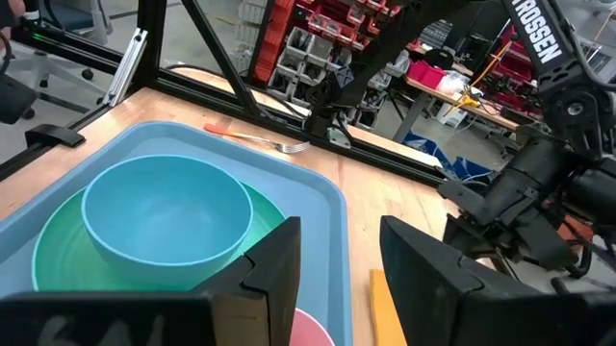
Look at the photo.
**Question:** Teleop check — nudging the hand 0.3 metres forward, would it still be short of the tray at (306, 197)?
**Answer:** yes

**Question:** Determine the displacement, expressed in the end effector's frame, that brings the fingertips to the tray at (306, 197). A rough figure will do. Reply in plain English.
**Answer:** Using the gripper's own axes, the move from the fingertips to the tray at (306, 197) is 0.02 metres left, 0.16 metres down and 0.38 metres forward.

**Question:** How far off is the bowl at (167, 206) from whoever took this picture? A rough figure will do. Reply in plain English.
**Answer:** The estimated depth of the bowl at (167, 206) from the camera is 0.33 metres.

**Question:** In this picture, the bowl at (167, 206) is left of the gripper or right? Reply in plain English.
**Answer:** The lateral correction needed for the bowl at (167, 206) is to the left.

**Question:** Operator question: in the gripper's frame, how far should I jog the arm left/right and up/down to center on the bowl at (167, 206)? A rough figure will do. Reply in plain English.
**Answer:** The in-plane displacement from the gripper axis to the bowl at (167, 206) amounts to 0.16 metres left and 0.09 metres down.

